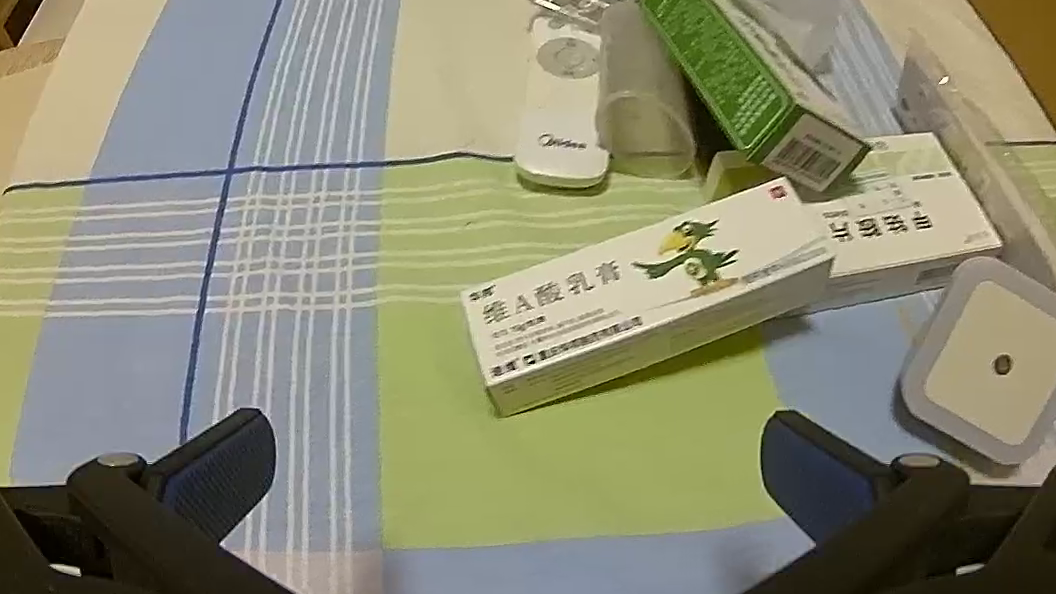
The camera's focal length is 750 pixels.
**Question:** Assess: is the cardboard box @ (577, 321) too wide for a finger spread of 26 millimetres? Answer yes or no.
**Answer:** Yes

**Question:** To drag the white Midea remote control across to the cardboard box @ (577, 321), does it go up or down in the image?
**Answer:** Down

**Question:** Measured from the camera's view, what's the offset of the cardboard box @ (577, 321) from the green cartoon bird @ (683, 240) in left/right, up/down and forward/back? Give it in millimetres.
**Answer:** Left by 37 millimetres / down by 26 millimetres / back by 10 millimetres

